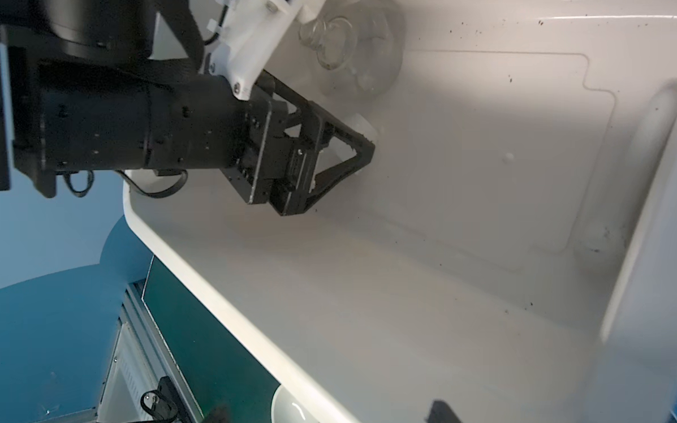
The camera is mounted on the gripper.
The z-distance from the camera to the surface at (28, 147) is 16.0 cm.
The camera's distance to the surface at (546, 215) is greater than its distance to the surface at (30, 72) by 10.5 cm.
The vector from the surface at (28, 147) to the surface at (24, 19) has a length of 4.9 cm.
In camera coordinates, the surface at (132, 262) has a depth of 69.9 cm.
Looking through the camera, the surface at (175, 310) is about 58.9 cm away.
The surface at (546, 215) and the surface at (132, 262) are 69.2 cm apart.
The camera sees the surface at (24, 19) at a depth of 14.2 cm.
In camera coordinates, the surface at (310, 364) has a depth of 15.9 cm.
